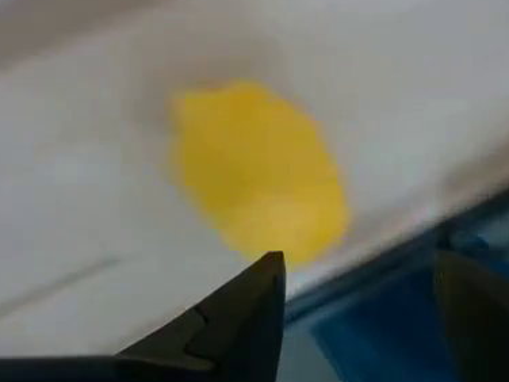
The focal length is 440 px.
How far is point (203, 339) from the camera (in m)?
0.06
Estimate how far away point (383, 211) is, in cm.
19.8
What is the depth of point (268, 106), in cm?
12.0
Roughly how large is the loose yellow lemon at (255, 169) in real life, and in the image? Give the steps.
True size: about 5.9 cm
Edges: (215, 88), (303, 264)
Apparent size = sqrt((303 - 215)^2 + (264 - 88)^2) = 197 px
